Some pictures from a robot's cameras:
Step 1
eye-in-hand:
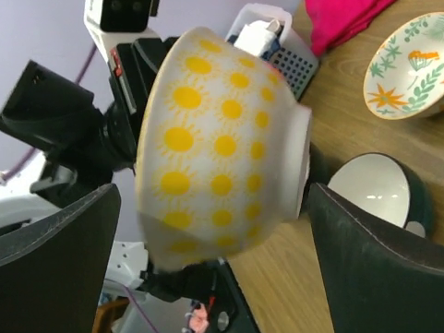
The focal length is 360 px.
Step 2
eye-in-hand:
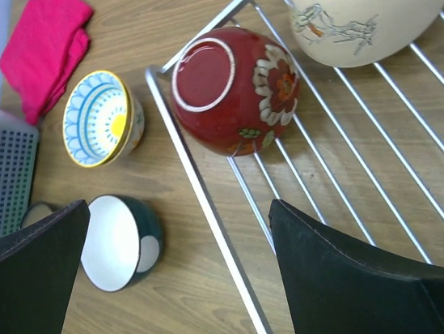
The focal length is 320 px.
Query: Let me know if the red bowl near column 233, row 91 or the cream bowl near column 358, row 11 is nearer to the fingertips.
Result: The red bowl.
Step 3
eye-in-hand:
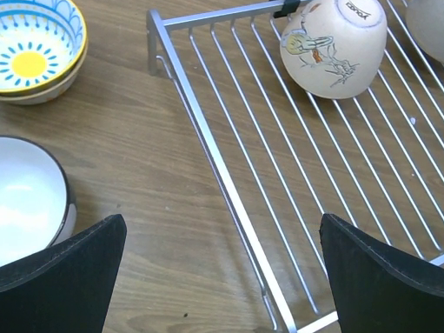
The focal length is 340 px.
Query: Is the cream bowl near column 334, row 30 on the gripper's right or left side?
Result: Right.
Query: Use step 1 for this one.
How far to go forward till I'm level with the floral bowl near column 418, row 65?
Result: 25.2 centimeters.
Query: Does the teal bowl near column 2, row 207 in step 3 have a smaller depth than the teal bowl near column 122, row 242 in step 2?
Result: Yes.
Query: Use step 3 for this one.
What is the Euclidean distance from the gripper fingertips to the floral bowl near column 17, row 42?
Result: 32.3 centimeters.
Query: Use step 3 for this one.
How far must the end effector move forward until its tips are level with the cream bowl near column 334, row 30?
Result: 22.3 centimeters.
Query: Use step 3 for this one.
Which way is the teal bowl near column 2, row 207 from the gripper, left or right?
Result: Left.
